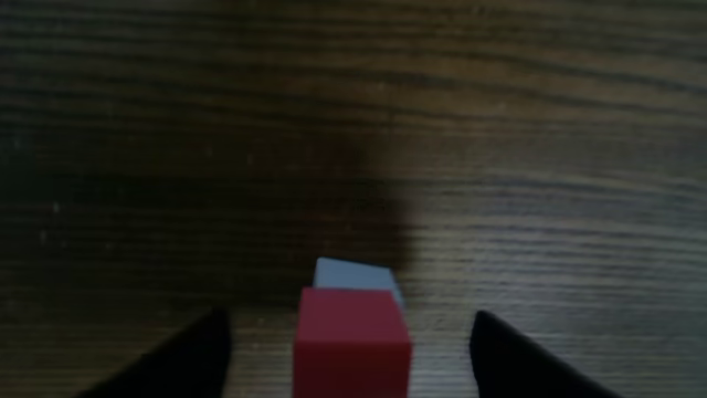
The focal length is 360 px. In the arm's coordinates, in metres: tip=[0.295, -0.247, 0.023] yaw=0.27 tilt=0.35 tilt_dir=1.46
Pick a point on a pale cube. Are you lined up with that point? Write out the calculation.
Pale cube: pixel (354, 274)
Spot straight below the gripper: (346, 332)
Gap right in the image ≈ 0.004 m
Gap up in the image ≈ 0.008 m
Image right, in the arm's axes = (cos(yaw), sin(yaw)) = (cos(0.27), sin(0.27)) = (0.964, 0.267)
Image up, in the arm's axes = (-sin(yaw), cos(yaw)) = (-0.267, 0.964)
Move = gap right × image right + gap up × image up = 0.004 × (0.964, 0.267) + 0.008 × (-0.267, 0.964) = (0.002, 0.009) m
Target = tip + move = (0.295, -0.247) + (0.002, 0.009) = (0.297, -0.238) m
Distance to move = √(0.002² + 0.009²) = 0.009 m
Lined up (within 0.02 m)? 0.009 < 0.02, so yes
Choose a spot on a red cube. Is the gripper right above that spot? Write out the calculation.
Red cube: pixel (352, 343)
Spot straight below the gripper: (346, 332)
Gap right in the image ≈ 0.000 m
Gap up in the image ≈ 0.010 m (measured in the arm's xy plane; from this camera angle, the point appears below the landing spot)
Image right, in the arm's axes = (cos(yaw), sin(yaw)) = (cos(0.27), sin(0.27)) = (0.964, 0.267)
Image up, in the arm's axes = (-sin(yaw), cos(yaw)) = (-0.267, 0.964)
Move = gap right × image right + gap up × image up = 0.000 × (0.964, 0.267) + 0.010 × (-0.267, 0.964) = (-0.003, 0.010) m
Target = tip + move = (0.295, -0.247) + (-0.003, 0.010) = (0.292, -0.237) m
Distance to move = √((-0.003)² + 0.010²) = 0.010 m
Lined up (within 0.02 m)? 0.010 < 0.02, so yes
